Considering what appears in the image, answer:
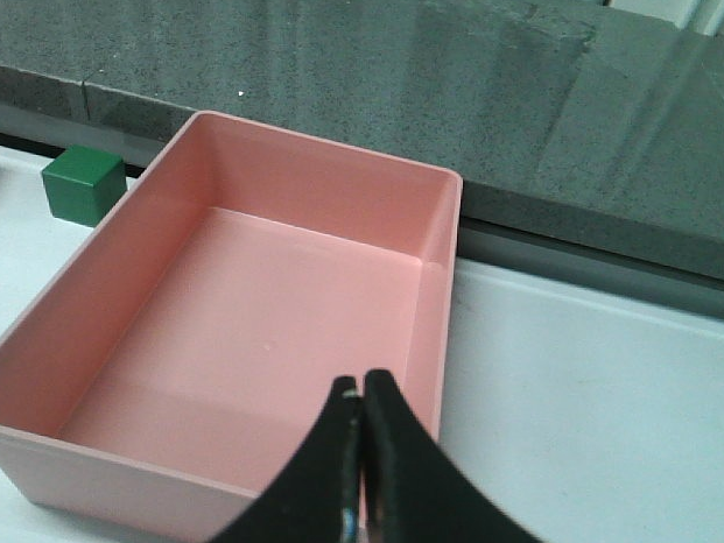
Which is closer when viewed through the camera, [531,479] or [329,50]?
[531,479]

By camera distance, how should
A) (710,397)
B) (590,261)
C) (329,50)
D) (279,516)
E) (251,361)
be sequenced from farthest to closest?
(329,50)
(590,261)
(710,397)
(251,361)
(279,516)

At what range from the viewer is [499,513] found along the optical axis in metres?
0.069

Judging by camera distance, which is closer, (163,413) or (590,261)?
(163,413)

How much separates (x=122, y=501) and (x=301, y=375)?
155 mm

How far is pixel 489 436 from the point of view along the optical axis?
436mm

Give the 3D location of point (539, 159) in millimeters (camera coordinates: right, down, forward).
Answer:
(171, -109, 555)

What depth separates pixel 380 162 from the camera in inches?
19.52

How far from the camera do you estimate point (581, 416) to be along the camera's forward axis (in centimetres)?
46.4

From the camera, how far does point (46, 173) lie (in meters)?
0.490

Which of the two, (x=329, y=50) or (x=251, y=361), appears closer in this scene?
(x=251, y=361)

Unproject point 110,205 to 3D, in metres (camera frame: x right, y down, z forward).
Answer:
(-0.228, -0.060, 0.521)

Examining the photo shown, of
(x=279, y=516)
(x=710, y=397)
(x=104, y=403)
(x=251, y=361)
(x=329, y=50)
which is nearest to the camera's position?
(x=279, y=516)

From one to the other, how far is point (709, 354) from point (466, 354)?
0.782 ft

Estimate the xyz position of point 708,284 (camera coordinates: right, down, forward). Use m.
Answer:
(0.330, 0.013, 0.554)

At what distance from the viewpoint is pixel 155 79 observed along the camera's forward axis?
53.5 cm

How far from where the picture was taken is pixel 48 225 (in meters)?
0.516

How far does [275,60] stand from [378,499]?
58.9cm

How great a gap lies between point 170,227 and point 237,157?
3.51 inches

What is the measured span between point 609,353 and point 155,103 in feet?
1.517

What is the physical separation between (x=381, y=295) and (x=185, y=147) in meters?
0.209

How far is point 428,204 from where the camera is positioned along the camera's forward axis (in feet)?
1.696

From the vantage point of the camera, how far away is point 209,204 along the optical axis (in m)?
0.551
